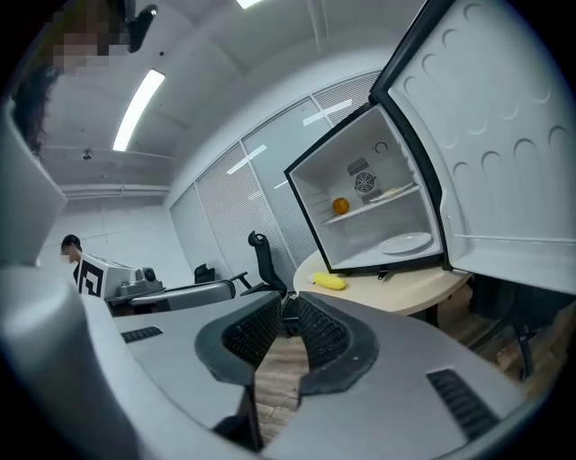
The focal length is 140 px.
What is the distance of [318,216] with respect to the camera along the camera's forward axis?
0.529m

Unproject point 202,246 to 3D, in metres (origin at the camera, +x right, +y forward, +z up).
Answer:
(-1.509, 2.153, -0.347)

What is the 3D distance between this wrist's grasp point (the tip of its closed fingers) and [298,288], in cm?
51.1

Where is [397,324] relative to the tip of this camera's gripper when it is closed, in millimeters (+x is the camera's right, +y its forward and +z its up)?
(61, -59, 4)

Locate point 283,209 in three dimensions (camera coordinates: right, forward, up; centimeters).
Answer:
(-5.6, 160.0, 20.5)

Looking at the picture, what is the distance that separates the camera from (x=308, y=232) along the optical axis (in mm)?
1551

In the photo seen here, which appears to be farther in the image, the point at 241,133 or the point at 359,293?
the point at 241,133

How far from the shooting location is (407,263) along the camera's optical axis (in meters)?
0.310

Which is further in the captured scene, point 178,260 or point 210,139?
point 178,260

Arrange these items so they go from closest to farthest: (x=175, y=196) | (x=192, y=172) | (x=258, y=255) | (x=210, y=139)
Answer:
(x=258, y=255) → (x=210, y=139) → (x=192, y=172) → (x=175, y=196)

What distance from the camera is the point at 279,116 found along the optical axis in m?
1.461

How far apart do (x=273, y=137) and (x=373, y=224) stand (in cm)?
160.3

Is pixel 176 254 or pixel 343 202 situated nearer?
pixel 343 202

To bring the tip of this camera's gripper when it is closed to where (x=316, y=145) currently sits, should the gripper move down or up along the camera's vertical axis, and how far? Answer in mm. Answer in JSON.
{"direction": "up", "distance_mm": 312}

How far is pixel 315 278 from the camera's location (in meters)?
0.532

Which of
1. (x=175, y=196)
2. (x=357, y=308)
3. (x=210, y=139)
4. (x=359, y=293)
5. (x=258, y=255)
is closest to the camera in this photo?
(x=357, y=308)

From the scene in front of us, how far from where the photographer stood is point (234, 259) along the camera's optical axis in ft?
6.355

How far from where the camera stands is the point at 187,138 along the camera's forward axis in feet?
6.569

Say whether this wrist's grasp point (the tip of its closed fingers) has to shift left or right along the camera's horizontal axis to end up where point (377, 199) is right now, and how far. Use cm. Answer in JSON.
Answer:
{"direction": "right", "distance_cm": 27.8}

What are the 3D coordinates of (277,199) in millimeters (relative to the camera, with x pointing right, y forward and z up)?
(-133, 1608, 326)

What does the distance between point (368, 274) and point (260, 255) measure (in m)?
1.288

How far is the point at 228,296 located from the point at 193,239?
8.878ft

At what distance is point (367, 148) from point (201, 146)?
2.571m

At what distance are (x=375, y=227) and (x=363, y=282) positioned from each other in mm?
256

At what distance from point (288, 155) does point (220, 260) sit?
185.7cm

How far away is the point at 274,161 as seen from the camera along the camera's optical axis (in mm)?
1559

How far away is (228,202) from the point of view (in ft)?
6.041
